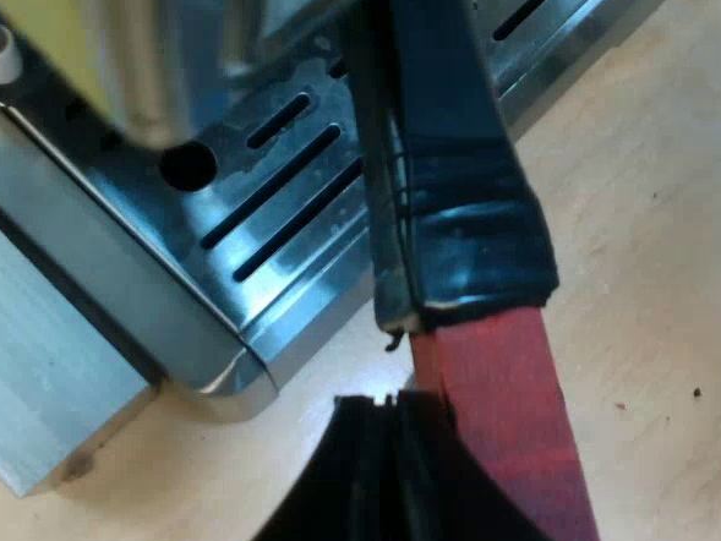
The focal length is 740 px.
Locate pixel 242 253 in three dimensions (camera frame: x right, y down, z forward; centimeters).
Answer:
(-4.0, -0.6, 25.2)

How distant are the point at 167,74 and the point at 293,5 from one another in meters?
0.015

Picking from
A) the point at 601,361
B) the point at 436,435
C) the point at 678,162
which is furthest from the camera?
the point at 678,162

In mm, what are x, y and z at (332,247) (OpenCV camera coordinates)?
(-10, -8, 260)

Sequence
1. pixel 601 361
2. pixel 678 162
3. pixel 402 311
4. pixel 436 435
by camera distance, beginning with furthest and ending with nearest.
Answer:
1. pixel 678 162
2. pixel 601 361
3. pixel 402 311
4. pixel 436 435

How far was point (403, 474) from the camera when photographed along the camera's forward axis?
9.4 centimetres

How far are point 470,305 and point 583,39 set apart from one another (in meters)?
0.228

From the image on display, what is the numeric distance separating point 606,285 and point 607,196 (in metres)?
0.044

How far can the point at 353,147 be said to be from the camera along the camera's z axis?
26.9 centimetres

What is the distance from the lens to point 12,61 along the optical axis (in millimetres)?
222

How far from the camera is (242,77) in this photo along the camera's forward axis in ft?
0.245

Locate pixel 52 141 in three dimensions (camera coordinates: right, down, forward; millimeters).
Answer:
(-101, -42, 247)

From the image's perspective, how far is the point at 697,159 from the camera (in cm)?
36.9

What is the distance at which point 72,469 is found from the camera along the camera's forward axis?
268 mm

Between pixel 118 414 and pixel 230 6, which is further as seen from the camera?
pixel 118 414

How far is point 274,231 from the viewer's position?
256mm

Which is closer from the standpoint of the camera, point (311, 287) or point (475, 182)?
point (475, 182)

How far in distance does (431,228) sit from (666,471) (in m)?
0.262

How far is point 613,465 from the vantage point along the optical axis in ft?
1.055

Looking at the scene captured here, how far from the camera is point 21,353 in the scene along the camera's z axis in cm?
23.6

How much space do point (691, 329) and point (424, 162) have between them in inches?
10.75

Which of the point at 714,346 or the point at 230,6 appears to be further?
the point at 714,346

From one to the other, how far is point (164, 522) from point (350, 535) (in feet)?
0.741
